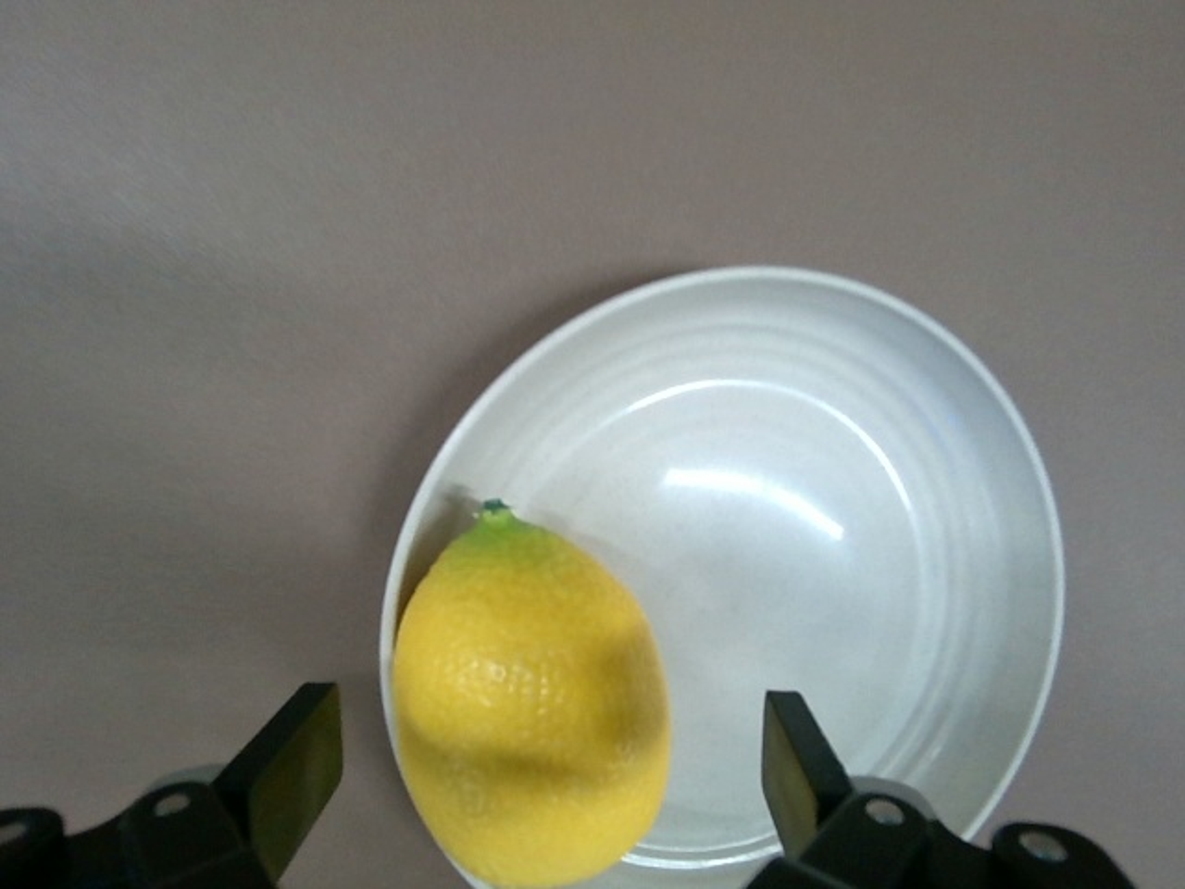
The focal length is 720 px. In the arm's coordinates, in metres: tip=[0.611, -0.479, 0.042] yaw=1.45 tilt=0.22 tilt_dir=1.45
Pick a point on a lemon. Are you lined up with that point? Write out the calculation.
Lemon: at (532, 713)
Going straight down, the gripper lands at: (553, 723)
Gap right in the image ≈ -0.006 m
Gap up in the image ≈ 0.010 m
Image right, in the arm's axes = (cos(yaw), sin(yaw)) = (cos(1.45), sin(1.45)) = (0.121, 0.993)
Image up, in the arm's axes = (-sin(yaw), cos(yaw)) = (-0.993, 0.121)
Move = gap right · image right + gap up · image up = -0.006 · (0.121, 0.993) + 0.010 · (-0.993, 0.121) = (-0.011, -0.005) m
Target = tip + move = (0.611, -0.479) + (-0.011, -0.005) = (0.600, -0.484) m
Length of the move = √((-0.011)² + (-0.005)²) = 0.012 m
Lined up (within 0.02 m)? 0.012 < 0.02, so yes
